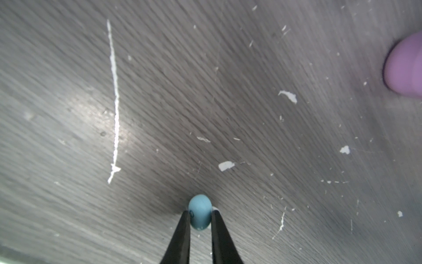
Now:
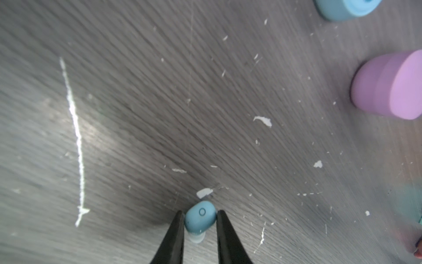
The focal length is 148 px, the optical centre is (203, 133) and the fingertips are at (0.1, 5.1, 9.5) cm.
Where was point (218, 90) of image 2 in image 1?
[245, 61]
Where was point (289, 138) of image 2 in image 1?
[315, 118]
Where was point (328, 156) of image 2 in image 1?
[356, 141]
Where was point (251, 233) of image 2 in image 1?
[271, 217]
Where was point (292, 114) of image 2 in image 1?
[318, 92]
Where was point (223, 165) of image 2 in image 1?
[246, 139]
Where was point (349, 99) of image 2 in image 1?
[382, 80]
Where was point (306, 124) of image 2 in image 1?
[333, 103]
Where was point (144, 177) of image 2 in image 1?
[171, 142]
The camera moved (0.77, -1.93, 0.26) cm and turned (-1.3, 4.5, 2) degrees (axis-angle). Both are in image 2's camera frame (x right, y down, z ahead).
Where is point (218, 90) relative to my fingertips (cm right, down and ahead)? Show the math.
In image 1: (245, 61)
Lens distortion: small
Corrected for the turn = (245, 61) rotated by (1.3, -4.5, -2) degrees = (231, 57)
Shift in y = 57 - 90 = -33 px
Pixels from centre = 57 - 133 = -76 px
Depth = (focal length × move down - pixels from centre × move ahead) / shift = (148 × (-1.93) - (-76) × 0.26) / (-33) = (-285.64 - (-19.76)) / (-33) = -265.88 / (-33) = 8.1 cm
Right of the camera = (x - centre x) × depth / focal length = (218 - 203) × 8.1 / 148 = 0.8 cm
Down from the camera = (y - centre y) × depth / focal length = (90 - 133) × 8.1 / 148 = -2.4 cm
From the fingertips = (right, down, depth) - fingertips = (0.8, -2.4, 8.1) - (0.1, 5.1, 9.5) = (0.7, -7.5, -1.4) cm
Between the fingers? no
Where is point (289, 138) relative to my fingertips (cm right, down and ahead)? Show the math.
In image 1: (315, 118)
Lens distortion: small
Corrected for the turn = (315, 118) rotated by (1.3, -4.5, -2) degrees = (297, 112)
Shift in y = 112 - 138 = -26 px
Pixels from centre = 112 - 133 = -21 px
Depth = (focal length × move down - pixels from centre × move ahead) / shift = (148 × (-1.93) - (-21) × 0.26) / (-26) = (-285.64 - (-5.46)) / (-26) = -280.18 / (-26) = 10.8 cm
Right of the camera = (x - centre x) × depth / focal length = (289 - 203) × 10.8 / 148 = 6.3 cm
Down from the camera = (y - centre y) × depth / focal length = (138 - 133) × 10.8 / 148 = 0.4 cm
From the fingertips = (right, down, depth) - fingertips = (6.3, 0.4, 10.8) - (0.1, 5.1, 9.5) = (6.2, -4.7, 1.3) cm
Between the fingers? no
